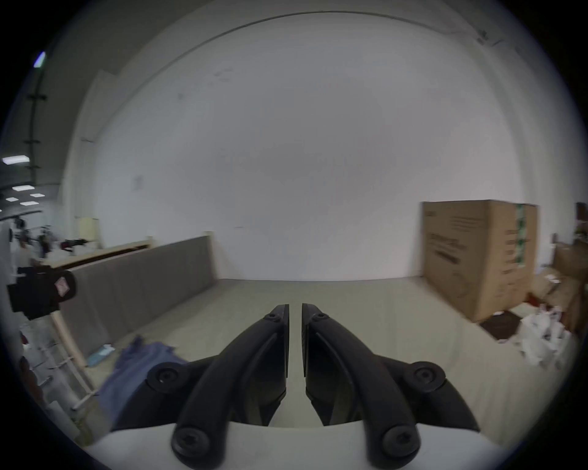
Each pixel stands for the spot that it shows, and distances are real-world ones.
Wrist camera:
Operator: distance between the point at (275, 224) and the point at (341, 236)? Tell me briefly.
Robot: ~42.9 cm
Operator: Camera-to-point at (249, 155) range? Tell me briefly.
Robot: It's about 110.5 cm away.
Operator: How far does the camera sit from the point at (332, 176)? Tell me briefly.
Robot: That's 102.1 cm.
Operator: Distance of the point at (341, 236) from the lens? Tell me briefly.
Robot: Roughly 106.0 cm.
